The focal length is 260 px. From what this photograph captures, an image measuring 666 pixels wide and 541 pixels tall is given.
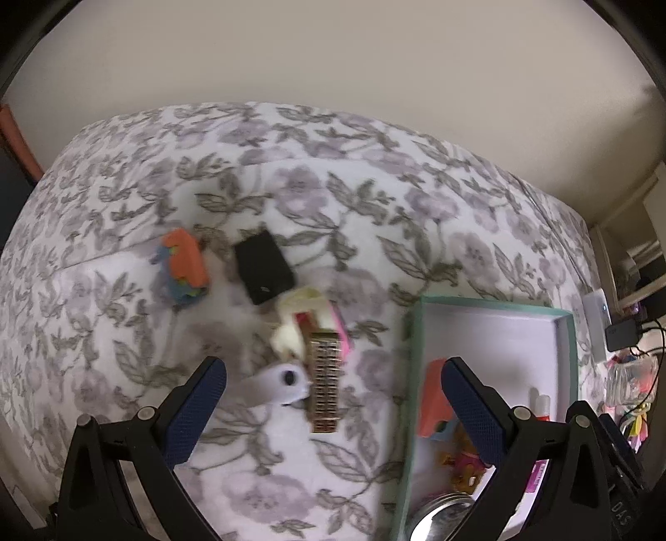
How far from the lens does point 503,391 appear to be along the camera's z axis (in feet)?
0.66

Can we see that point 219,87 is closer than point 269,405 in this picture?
No

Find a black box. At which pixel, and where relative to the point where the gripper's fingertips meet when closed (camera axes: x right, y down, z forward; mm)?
[263, 266], offset (-55, -50, 70)

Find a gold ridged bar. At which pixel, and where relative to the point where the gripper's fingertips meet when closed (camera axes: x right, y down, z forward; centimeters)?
(326,387), offset (-0.4, 3.5, 3.7)

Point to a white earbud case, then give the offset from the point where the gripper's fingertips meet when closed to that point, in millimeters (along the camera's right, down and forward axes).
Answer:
(279, 384), offset (-32, 26, 16)

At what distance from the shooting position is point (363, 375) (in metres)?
0.20

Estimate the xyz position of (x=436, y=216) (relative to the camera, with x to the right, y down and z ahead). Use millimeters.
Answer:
(119, -80, 269)

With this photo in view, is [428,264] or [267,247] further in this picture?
[428,264]

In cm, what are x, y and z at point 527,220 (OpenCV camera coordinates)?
(29.4, -9.9, 29.3)

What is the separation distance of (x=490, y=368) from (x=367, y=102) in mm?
394

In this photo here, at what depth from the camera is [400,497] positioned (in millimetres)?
152

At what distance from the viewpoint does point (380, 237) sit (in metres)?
0.25

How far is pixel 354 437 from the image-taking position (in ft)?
0.60

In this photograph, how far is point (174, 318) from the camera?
20.3 cm

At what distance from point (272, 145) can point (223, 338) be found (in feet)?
0.81

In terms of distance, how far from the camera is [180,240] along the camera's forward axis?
21.0 cm

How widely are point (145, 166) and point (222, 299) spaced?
0.26m

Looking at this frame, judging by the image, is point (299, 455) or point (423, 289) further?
point (423, 289)

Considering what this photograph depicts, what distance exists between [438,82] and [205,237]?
376 mm

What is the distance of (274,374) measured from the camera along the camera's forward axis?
0.485ft
